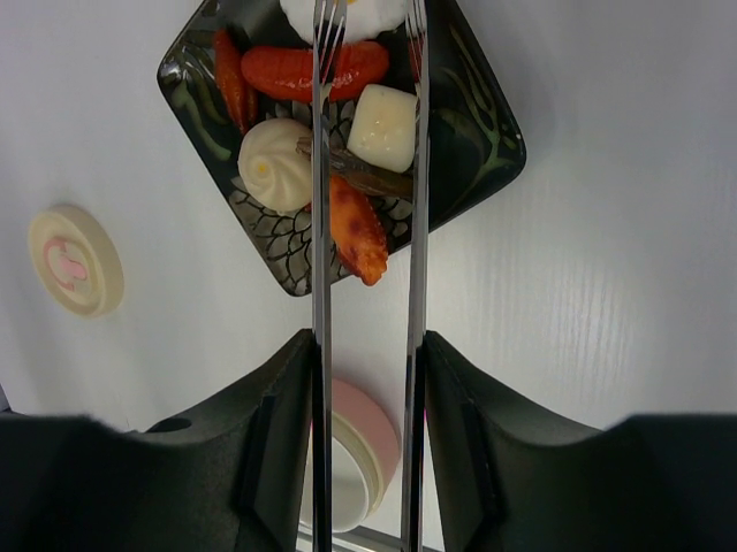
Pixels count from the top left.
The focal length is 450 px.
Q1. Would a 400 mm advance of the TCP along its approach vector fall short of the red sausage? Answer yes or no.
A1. No.

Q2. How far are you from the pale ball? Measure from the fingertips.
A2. ~160 mm.

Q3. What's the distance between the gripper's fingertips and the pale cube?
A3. ~143 mm.

